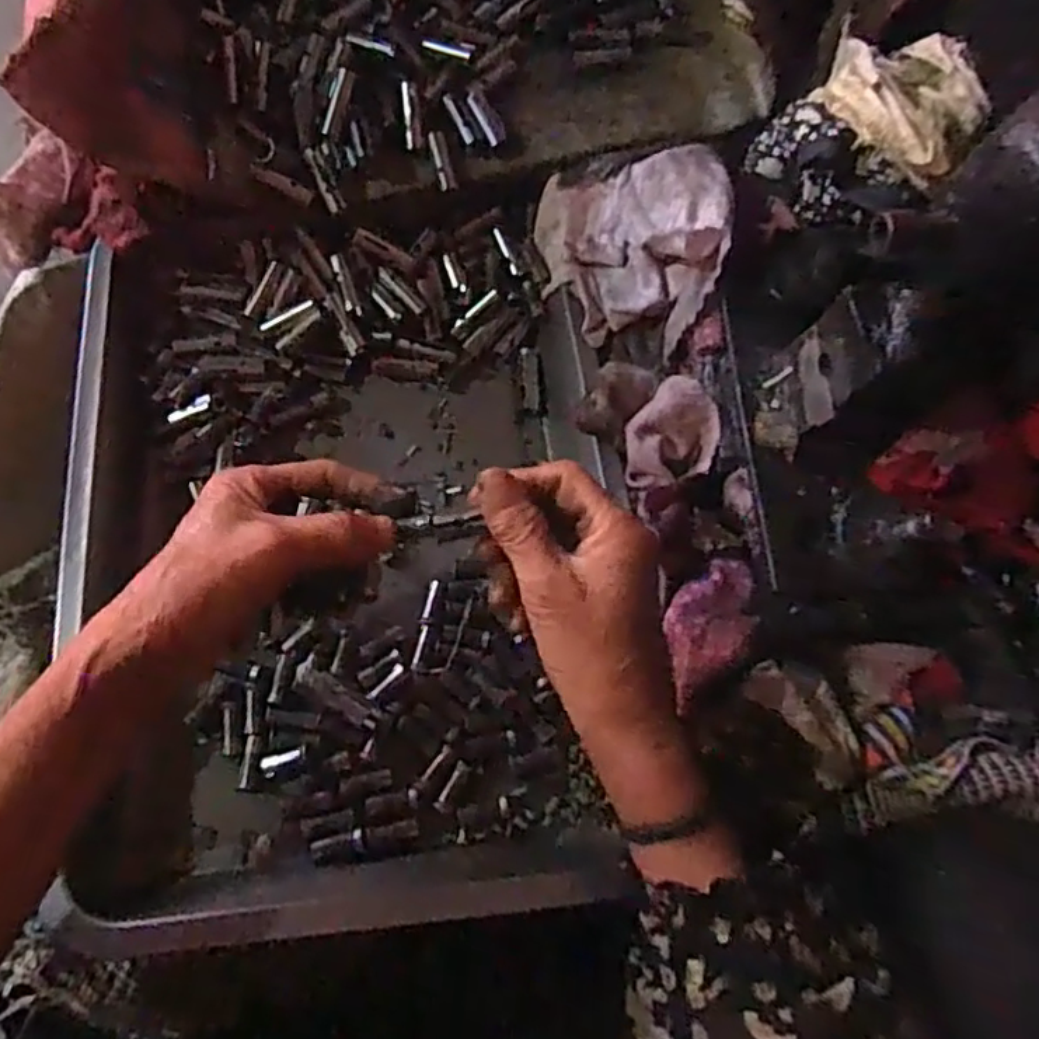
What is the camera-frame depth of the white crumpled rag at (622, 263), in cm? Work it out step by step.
Edge pixels: (665, 149), (665, 358)
Real size across the view ≈ 11.6 cm
Size in pixels = 358 − 149 = 209 px
Focal length ≈ 800 px
Distance = focal length × real size ÷ size in pixels = 800 × 11.6 ÷ 209 = 44.4 cm
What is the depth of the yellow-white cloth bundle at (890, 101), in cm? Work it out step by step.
Edge pixels: (839, 38), (976, 140)
Real size across the view ≈ 6.9 cm
Size in pixels = √((976 − 839)² + (140 − 38)²) = 171 px
Distance = focal length × real size ÷ size in pixels = 800 × 6.9 ÷ 171 = 32.3 cm
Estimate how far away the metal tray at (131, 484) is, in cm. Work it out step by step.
Edge pixels: (103, 247), (103, 957)
Real size across the view ≈ 37.8 cm
Size in pixels = 957 − 247 = 710 px
Distance = focal length × real size ÷ size in pixels = 800 × 37.8 ÷ 710 = 42.6 cm
